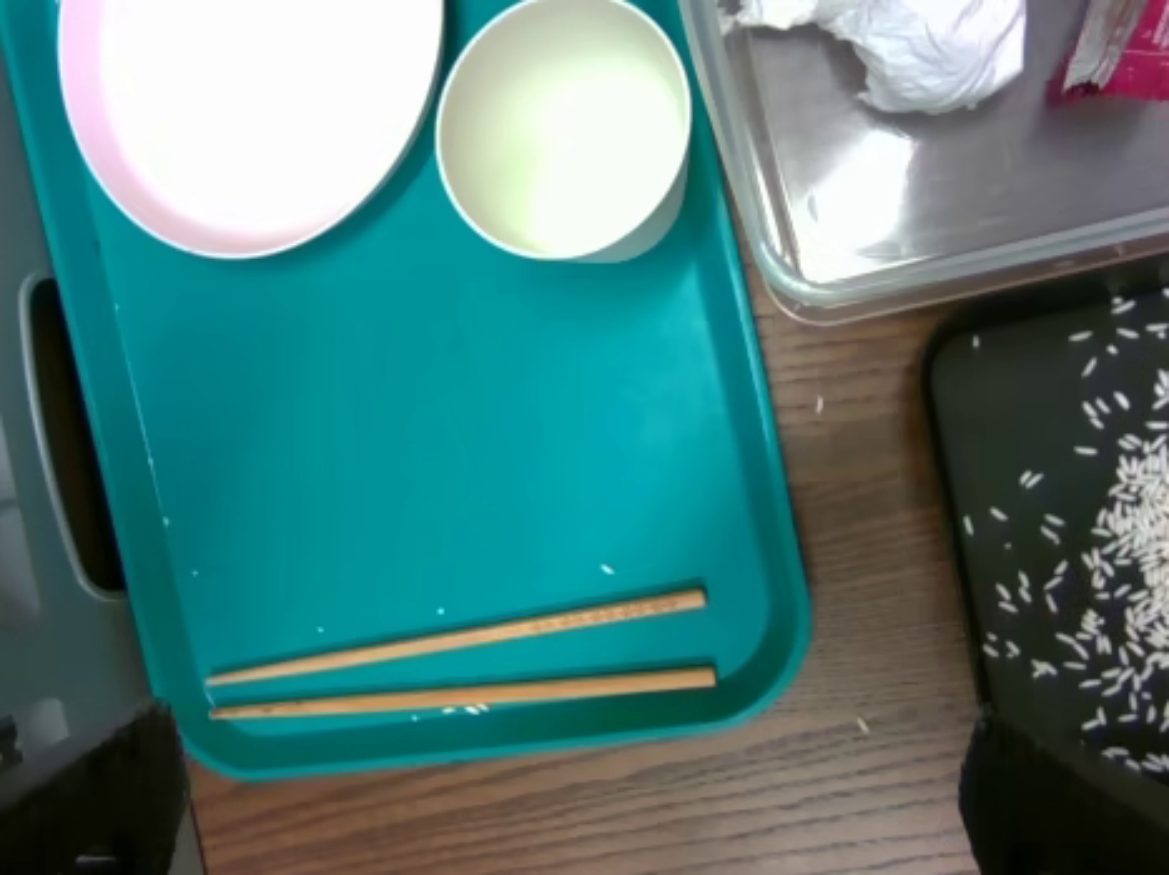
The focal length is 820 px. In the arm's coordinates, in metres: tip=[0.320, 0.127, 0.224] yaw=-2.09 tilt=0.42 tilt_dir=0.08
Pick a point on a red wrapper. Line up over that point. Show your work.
Red wrapper: at (1132, 61)
Spot straight below the gripper: (718, 487)
Offset right in the picture ≈ 0.118 m
Offset up in the picture ≈ 0.133 m
Picture right, in the arm's axes = (cos(yaw), sin(yaw)) = (cos(-2.09), sin(-2.09)) = (-0.496, -0.868)
Picture up, in the arm's axes = (-sin(yaw), cos(yaw)) = (0.868, -0.496)
Move = offset right * picture right + offset up * picture up = 0.118 * (-0.496, -0.868) + 0.133 * (0.868, -0.496) = (0.057, -0.168) m
Target = tip + move = (0.320, 0.127) + (0.057, -0.168) = (0.377, -0.041) m
Length of the move = sqrt(0.057^2 + (-0.168)^2) = 0.177 m
Lined up before moving (within 0.02 m)? 0.177 >= 0.02, so no
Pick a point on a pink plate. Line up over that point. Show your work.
Pink plate: at (244, 101)
Spot straight below the gripper: (718, 487)
Offset right in the picture ≈ -0.207 m
Offset up in the picture ≈ 0.163 m
Picture right, in the arm's axes = (cos(yaw), sin(yaw)) = (cos(-2.09), sin(-2.09)) = (-0.496, -0.868)
Picture up, in the arm's axes = (-sin(yaw), cos(yaw)) = (0.868, -0.496)
Move = offset right * picture right + offset up * picture up = -0.207 * (-0.496, -0.868) + 0.163 * (0.868, -0.496) = (0.244, 0.099) m
Target = tip + move = (0.320, 0.127) + (0.244, 0.099) = (0.564, 0.226) m
Length of the move = sqrt(0.244^2 + 0.099^2) = 0.263 m
Lined up before moving (within 0.02 m)? 0.263 >= 0.02, so no
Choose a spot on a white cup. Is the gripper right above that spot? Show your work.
White cup: at (563, 109)
Spot straight below the gripper: (718, 487)
Offset right in the picture ≈ -0.041 m
Offset up in the picture ≈ 0.123 m
Picture right, in the arm's axes = (cos(yaw), sin(yaw)) = (cos(-2.09), sin(-2.09)) = (-0.496, -0.868)
Picture up, in the arm's axes = (-sin(yaw), cos(yaw)) = (0.868, -0.496)
Move = offset right * picture right + offset up * picture up = -0.041 * (-0.496, -0.868) + 0.123 * (0.868, -0.496) = (0.127, -0.025) m
Target = tip + move = (0.320, 0.127) + (0.127, -0.025) = (0.447, 0.102) m
Length of the move = sqrt(0.127^2 + (-0.025)^2) = 0.129 m
Lined up (within 0.02 m)? 0.129 >= 0.02, so no
